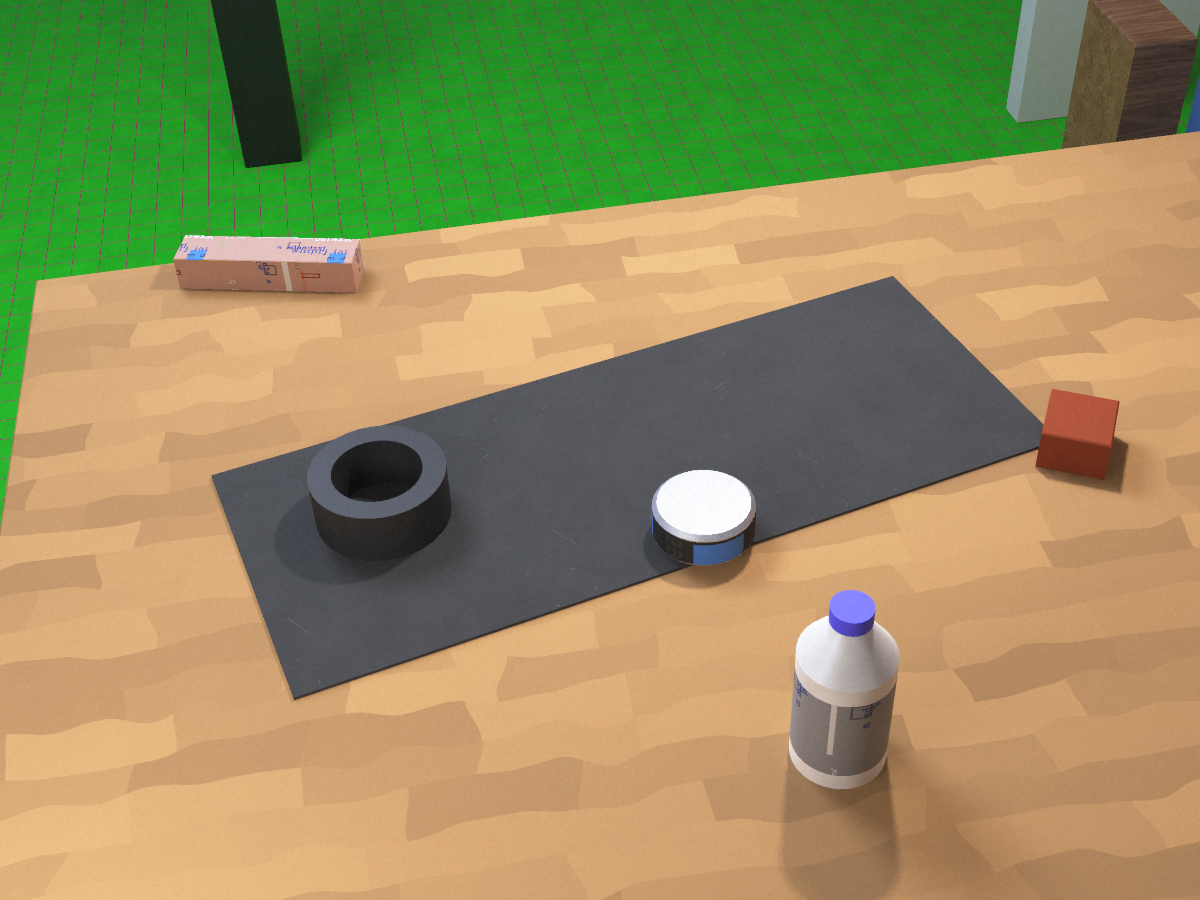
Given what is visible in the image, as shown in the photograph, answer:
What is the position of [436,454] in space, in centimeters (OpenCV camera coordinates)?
(-13.7, 0.4, 131.8)

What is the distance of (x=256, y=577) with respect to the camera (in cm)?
128.4

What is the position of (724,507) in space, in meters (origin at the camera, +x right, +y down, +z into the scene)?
(0.101, 0.047, 1.278)

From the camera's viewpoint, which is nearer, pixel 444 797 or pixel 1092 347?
pixel 444 797

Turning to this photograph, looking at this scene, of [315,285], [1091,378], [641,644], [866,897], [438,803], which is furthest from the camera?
[315,285]

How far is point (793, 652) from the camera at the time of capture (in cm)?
121.0

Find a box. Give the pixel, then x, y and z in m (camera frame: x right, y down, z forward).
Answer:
[269,264], at (-0.329, -0.184, 1.570)

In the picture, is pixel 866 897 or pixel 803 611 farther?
pixel 803 611

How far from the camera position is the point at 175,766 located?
1.147m

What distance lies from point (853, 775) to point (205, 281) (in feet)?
2.793

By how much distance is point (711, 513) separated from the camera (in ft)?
4.177

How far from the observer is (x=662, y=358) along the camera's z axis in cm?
148.4

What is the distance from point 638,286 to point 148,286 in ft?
1.634

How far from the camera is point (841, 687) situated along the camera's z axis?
104.4cm

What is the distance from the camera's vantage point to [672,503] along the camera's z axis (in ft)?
4.211

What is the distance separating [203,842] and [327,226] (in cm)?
201.5

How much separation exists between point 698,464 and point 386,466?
0.269 metres

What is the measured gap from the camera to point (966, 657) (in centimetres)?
120.0
